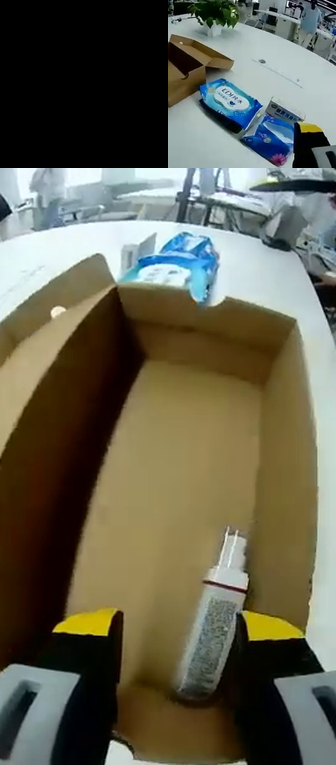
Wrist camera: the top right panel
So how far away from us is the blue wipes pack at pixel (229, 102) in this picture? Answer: 31.3 centimetres
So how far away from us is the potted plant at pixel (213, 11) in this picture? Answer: 61.7 centimetres
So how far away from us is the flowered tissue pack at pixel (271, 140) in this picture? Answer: 24.6 centimetres
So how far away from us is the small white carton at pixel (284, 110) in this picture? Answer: 31.8 centimetres
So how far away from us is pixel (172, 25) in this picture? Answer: 90.5 centimetres
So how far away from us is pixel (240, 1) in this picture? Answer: 502.5 centimetres
